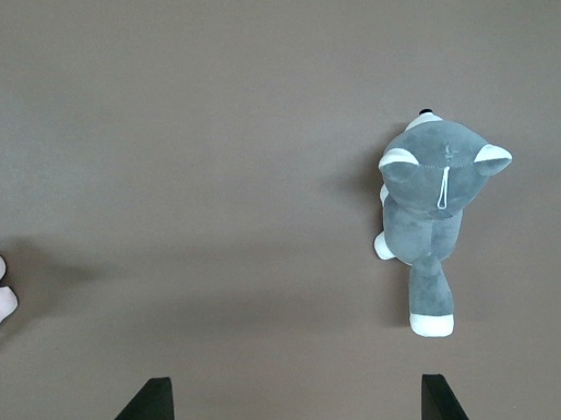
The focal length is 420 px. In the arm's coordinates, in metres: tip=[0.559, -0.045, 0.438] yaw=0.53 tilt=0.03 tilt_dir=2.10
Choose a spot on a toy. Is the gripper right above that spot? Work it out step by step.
Toy: at (436, 166)
Going straight down, the gripper lands at: (315, 245)
Offset right in the image ≈ 0.130 m
Offset up in the image ≈ 0.100 m
Image right, in the arm's axes = (cos(yaw), sin(yaw)) = (cos(0.53), sin(0.53)) = (0.863, 0.506)
Image up, in the arm's axes = (-sin(yaw), cos(yaw)) = (-0.506, 0.863)
Move = offset right × image right + offset up × image up = 0.130 × (0.863, 0.506) + 0.100 × (-0.506, 0.863) = (0.062, 0.152) m
Goal = tip + move = (0.559, -0.045) + (0.062, 0.152) = (0.621, 0.107) m
Length of the move = √(0.062² + 0.152²) = 0.164 m
Lined up (within 0.02 m)? 0.164 ≥ 0.02, so no
